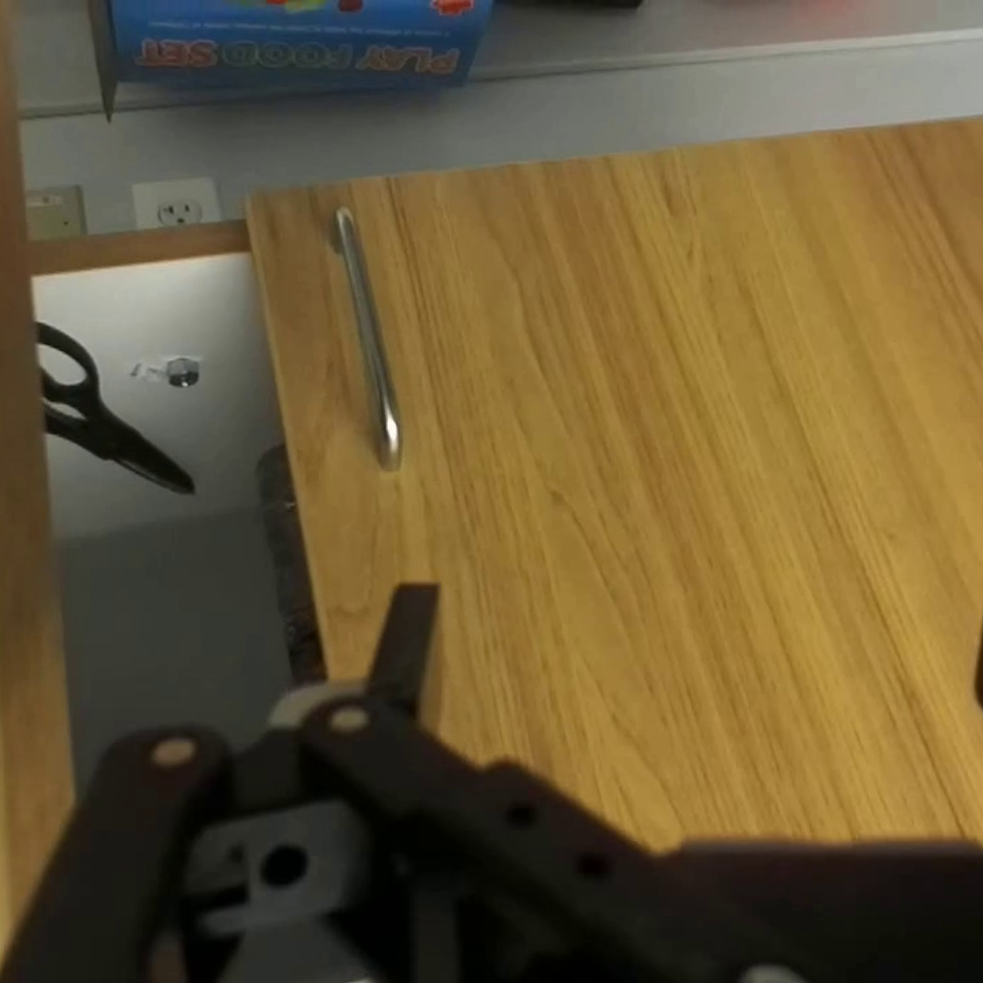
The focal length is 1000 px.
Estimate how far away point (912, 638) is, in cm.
37.9
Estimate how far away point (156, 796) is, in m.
0.10
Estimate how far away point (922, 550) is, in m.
0.39
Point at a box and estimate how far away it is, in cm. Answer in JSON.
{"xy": [261, 45], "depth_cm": 75.7}
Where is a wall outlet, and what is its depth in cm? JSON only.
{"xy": [175, 202], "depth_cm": 83.1}
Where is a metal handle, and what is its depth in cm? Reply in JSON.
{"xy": [388, 425], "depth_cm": 35.9}
